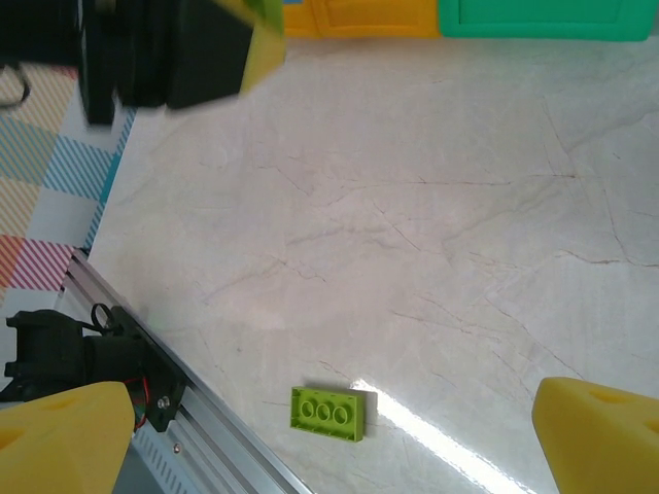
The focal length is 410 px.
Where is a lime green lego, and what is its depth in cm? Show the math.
Pixel: (331, 414)
Edge pixels: (325, 434), (330, 391)
Apparent span = √((330 − 325)² + (434 − 391)²) = 43 px
Real span ≈ 3.3 cm
Depth = focal length × real span / apparent span = 410 × 3.3 / 43 = 31.5 cm
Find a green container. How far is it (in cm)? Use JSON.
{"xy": [578, 20], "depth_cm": 22.0}
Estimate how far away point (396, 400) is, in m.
0.284
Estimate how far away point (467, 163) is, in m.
0.282
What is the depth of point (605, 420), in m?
0.071
